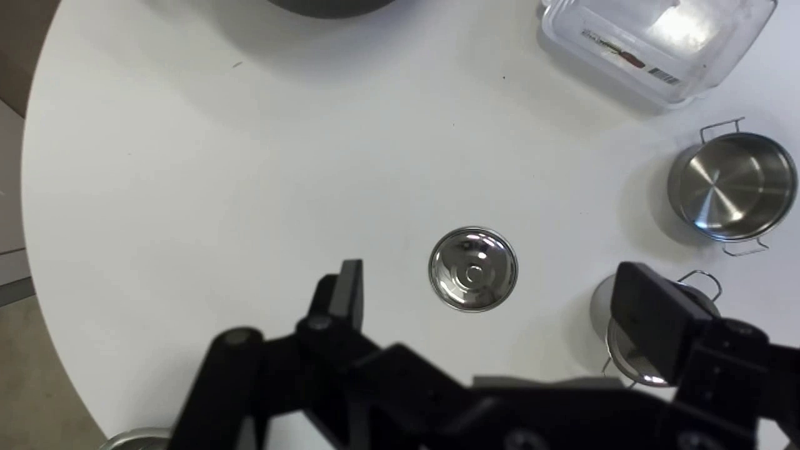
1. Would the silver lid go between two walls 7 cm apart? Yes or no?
no
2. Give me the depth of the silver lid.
around 49.4 cm
